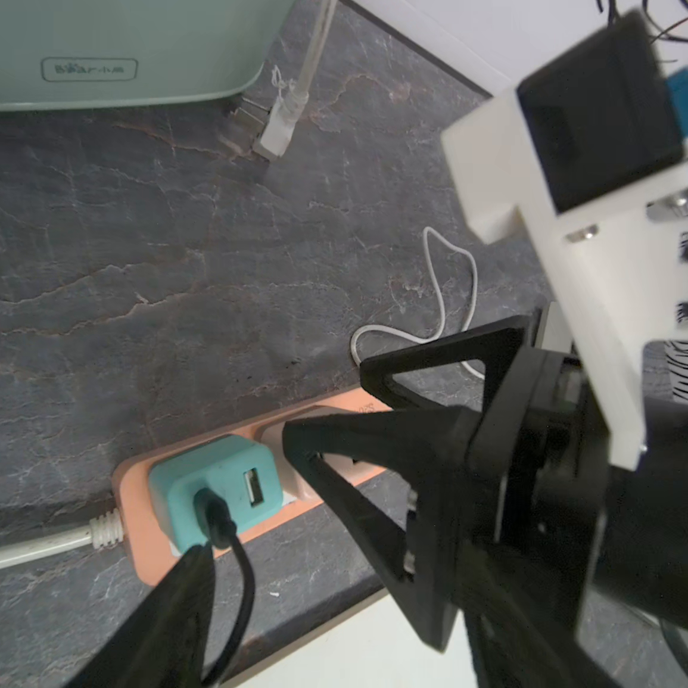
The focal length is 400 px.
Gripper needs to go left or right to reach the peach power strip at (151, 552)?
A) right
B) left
B)
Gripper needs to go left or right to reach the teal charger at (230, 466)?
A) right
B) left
B)
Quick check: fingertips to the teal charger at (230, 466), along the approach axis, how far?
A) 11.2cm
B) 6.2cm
B)
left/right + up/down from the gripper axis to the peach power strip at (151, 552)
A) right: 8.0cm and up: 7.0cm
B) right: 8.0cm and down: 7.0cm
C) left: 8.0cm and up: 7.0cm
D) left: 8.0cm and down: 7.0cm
D)
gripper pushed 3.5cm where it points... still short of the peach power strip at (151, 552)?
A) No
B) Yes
B)
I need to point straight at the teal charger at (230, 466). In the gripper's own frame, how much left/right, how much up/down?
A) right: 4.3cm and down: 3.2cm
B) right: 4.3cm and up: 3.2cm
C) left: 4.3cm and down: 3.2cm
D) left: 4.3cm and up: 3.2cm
C)
